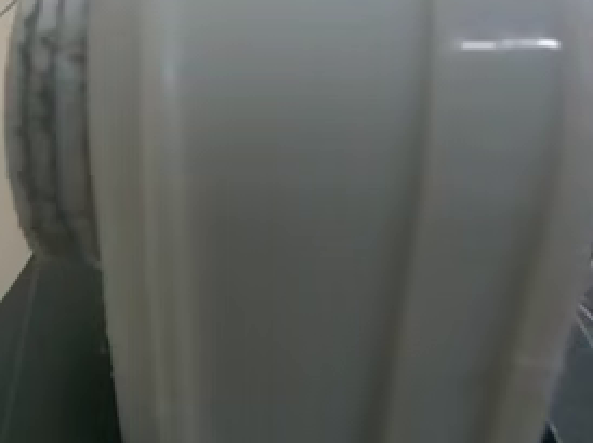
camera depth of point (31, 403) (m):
0.061
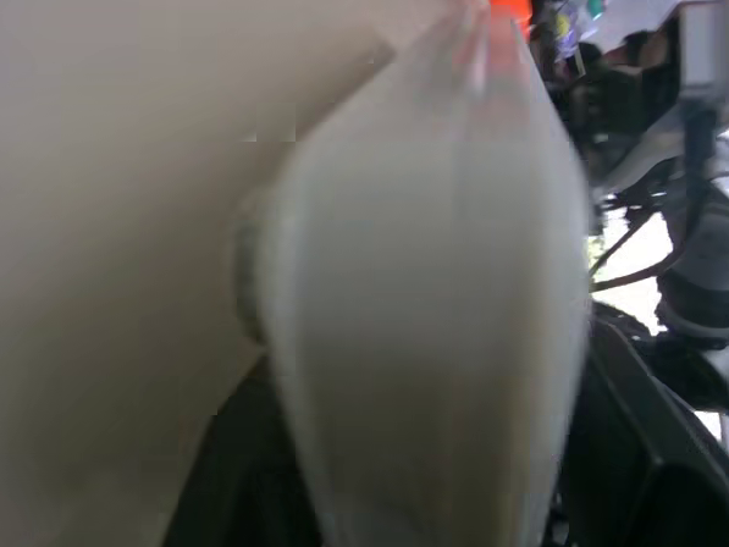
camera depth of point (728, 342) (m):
0.316
